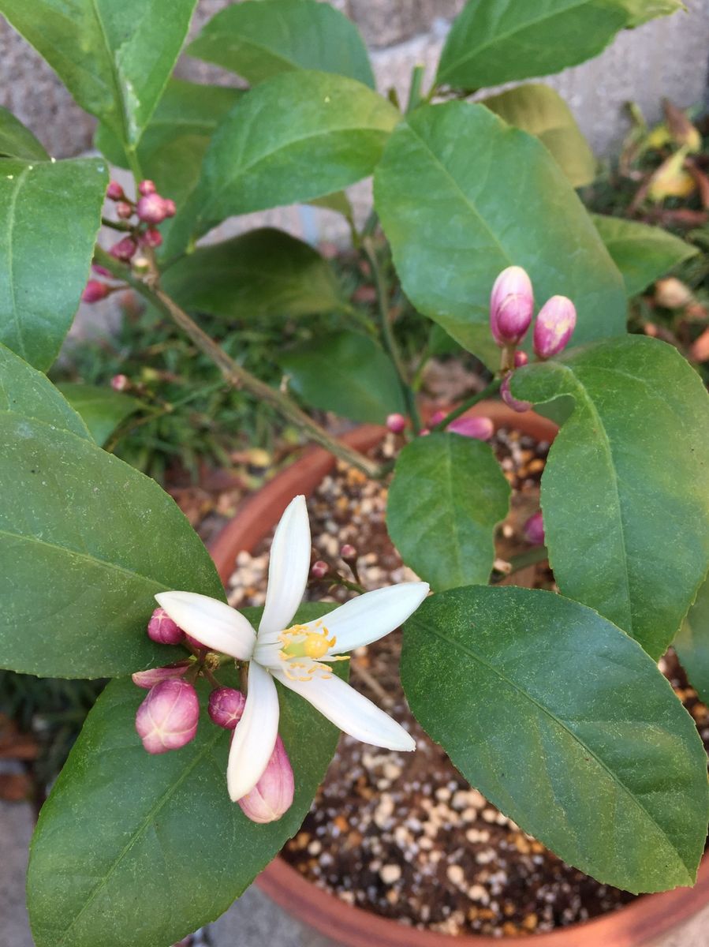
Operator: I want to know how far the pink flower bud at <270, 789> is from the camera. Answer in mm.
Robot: 201
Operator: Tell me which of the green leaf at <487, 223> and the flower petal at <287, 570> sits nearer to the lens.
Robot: flower petal
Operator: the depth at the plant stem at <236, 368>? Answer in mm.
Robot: 287
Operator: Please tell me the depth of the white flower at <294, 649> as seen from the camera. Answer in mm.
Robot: 214
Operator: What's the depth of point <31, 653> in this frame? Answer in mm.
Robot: 189
